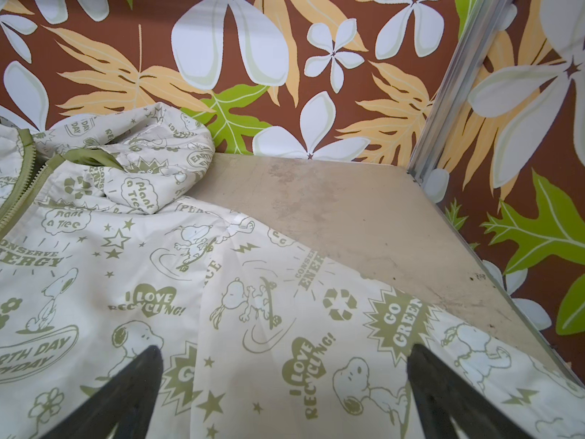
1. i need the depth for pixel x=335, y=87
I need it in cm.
43.0
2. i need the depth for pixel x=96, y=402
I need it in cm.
6.5
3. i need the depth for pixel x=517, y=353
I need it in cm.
21.0
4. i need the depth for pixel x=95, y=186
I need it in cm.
27.8
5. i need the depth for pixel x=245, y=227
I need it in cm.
28.2
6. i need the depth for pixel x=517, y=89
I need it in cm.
33.7
